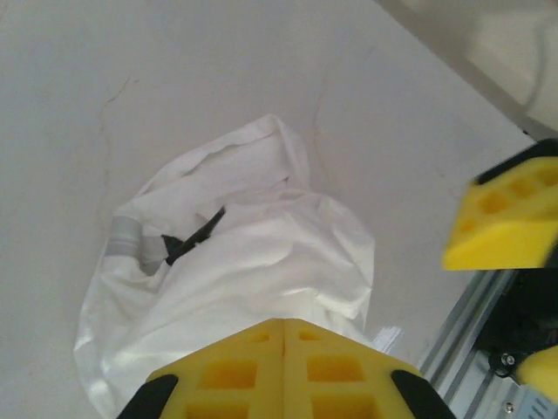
**Question:** Along the approach direction, how far is the t-shirt at (x=253, y=262) past the fingertips in mm?
**Answer:** 167

**Question:** Along the approach direction, how far is the grey tag at (x=126, y=239) past the fingertips in mm?
**Answer:** 197

**Question:** Does the grey tag at (x=126, y=239) lie left or right of the jaws?
**Answer:** left

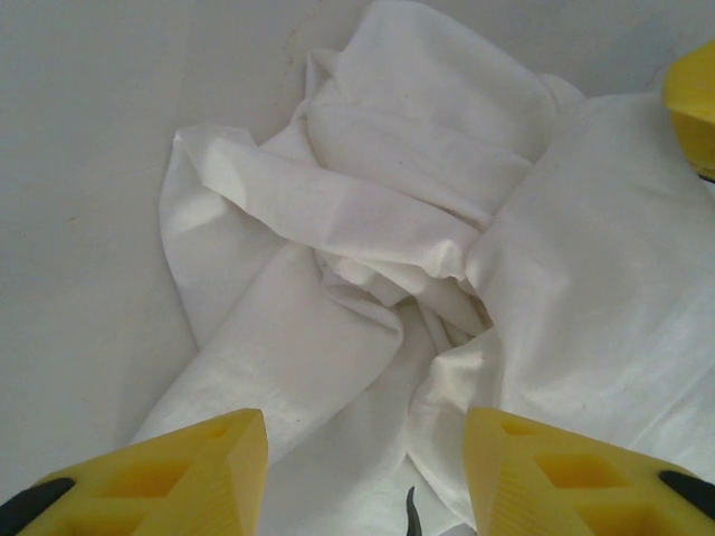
**Question:** Along the approach direction, how far is the creased t-shirt at (x=381, y=222) past the fingertips in mm?
**Answer:** 103

